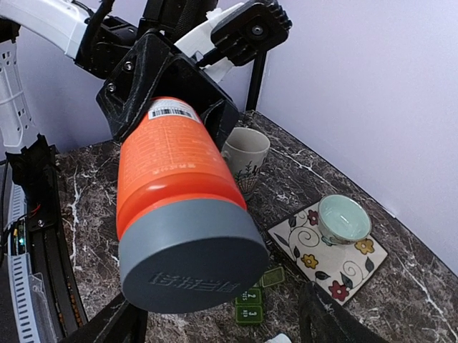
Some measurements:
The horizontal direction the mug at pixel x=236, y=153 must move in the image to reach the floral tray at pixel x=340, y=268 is right.
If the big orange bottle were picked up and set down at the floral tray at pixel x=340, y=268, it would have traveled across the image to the right.
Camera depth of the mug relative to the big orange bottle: farther.
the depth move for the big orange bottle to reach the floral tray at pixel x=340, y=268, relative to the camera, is farther
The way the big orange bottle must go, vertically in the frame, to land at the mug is up.
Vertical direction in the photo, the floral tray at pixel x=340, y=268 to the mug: up.
